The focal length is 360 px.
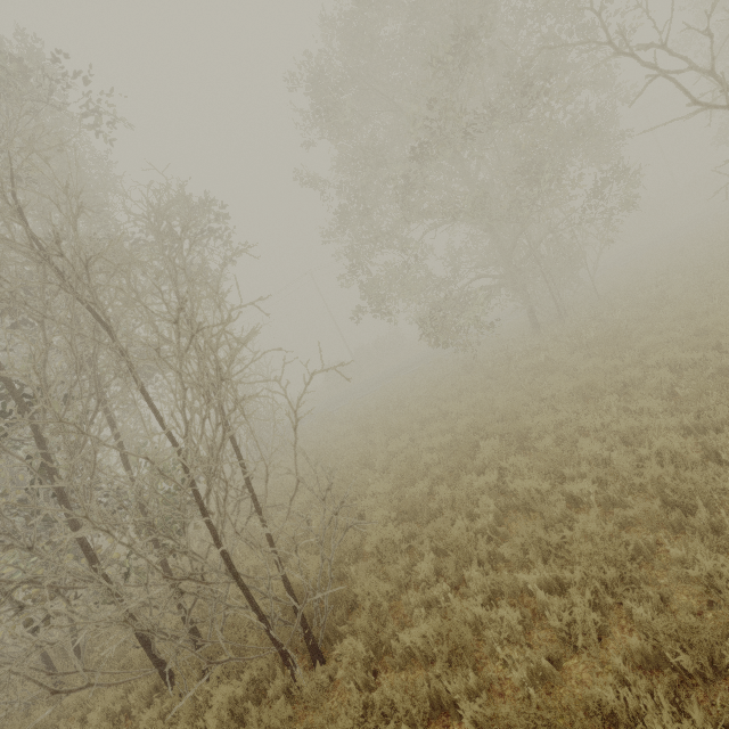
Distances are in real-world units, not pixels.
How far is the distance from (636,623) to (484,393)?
346 inches

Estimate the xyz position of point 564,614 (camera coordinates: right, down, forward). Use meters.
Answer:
(1.96, 2.45, 3.57)

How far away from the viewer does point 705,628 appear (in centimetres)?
300

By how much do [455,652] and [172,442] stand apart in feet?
13.5

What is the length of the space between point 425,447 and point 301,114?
44.0ft

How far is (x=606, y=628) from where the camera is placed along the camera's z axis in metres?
3.68

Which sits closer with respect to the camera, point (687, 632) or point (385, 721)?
point (687, 632)

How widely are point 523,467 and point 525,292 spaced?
12.2 m

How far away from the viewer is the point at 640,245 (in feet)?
91.5

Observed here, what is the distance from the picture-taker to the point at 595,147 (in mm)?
15047

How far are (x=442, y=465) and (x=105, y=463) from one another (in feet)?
46.0

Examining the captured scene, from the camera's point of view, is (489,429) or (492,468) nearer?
(492,468)

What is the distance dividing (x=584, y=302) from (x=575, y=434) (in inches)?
483

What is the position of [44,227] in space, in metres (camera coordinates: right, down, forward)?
(-7.16, -3.08, 8.17)

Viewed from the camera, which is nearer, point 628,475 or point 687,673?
point 687,673

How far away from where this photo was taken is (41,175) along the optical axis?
8.11m

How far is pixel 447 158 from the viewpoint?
40.0 ft

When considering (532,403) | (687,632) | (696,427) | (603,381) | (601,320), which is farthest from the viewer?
(601,320)

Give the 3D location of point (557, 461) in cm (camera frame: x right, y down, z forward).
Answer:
(327, 165, 618)

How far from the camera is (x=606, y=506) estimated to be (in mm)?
5250

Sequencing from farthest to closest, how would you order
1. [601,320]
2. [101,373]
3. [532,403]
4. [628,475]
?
[601,320] → [532,403] → [101,373] → [628,475]

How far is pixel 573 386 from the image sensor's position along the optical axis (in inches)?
369

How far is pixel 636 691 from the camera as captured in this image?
285cm
